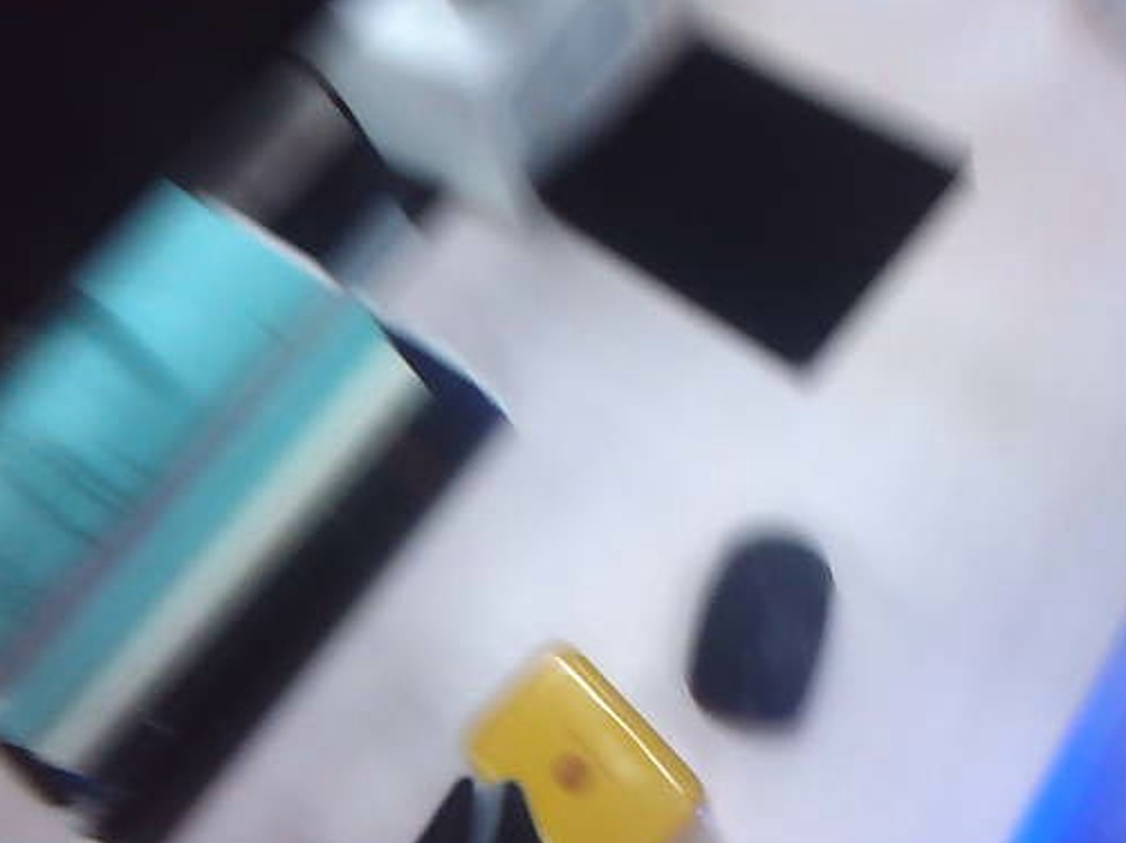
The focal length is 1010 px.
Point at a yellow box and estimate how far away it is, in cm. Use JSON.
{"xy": [586, 774], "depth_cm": 37.2}
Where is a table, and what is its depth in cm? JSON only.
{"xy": [974, 431], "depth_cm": 54.5}
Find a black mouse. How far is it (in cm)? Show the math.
Pixel: (759, 628)
Endpoints: (739, 724), (783, 534)
Size in pixels = √((783 − 739)² + (724 − 534)²) = 195 px
Physical size ≈ 9.9 cm
Distance = focal length × physical size ÷ size in pixels = 1010 × 9.9 ÷ 195 = 51.3 cm
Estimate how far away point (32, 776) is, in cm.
49.1
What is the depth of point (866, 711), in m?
0.49
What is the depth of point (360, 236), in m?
0.65
